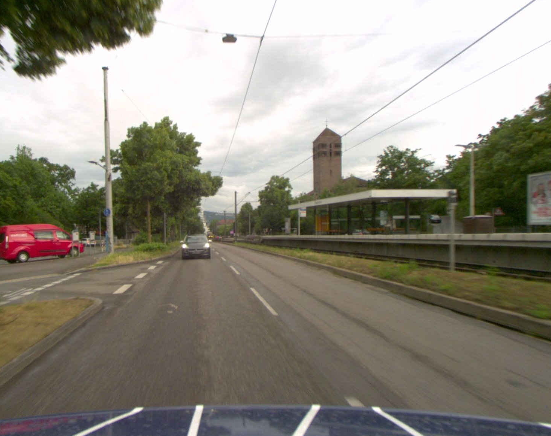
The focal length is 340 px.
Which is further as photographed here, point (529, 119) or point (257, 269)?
point (529, 119)

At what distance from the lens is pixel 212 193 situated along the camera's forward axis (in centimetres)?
3684

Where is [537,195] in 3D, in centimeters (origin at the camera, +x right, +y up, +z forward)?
(919, 77, 1513)

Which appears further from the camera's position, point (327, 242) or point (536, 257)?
point (327, 242)

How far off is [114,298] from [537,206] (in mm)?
15302

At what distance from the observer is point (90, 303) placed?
7080 mm

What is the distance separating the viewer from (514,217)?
43.6 m

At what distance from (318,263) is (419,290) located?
667cm

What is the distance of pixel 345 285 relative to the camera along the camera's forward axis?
10397 mm

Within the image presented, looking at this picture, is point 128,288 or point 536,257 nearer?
point 128,288

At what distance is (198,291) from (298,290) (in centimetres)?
271

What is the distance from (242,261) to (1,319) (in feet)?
44.7

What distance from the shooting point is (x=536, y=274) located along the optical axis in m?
12.4

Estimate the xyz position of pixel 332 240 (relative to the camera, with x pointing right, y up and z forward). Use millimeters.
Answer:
(3628, -1616, 25843)

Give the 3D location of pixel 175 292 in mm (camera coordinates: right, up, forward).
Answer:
(-2752, -2001, 8851)

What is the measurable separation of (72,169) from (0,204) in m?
34.0

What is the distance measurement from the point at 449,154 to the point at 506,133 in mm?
50471

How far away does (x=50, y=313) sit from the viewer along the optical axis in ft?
18.4

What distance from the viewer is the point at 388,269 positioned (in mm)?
11707

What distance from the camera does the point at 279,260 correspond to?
18.0m

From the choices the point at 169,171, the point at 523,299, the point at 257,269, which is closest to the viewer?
the point at 523,299

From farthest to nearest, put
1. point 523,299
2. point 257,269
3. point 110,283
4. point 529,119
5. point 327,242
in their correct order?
1. point 529,119
2. point 327,242
3. point 257,269
4. point 110,283
5. point 523,299

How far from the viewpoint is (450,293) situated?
308 inches
